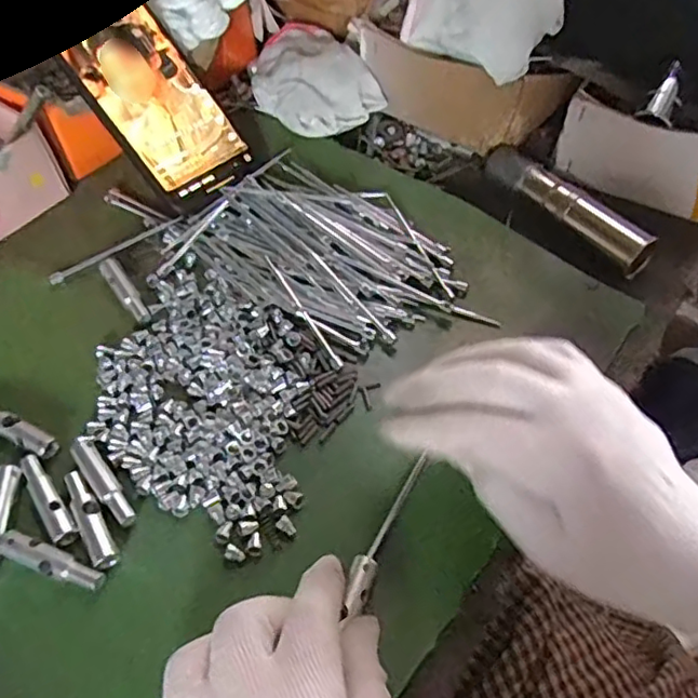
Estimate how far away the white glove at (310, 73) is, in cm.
47.1
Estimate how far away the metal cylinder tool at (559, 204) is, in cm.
41.9
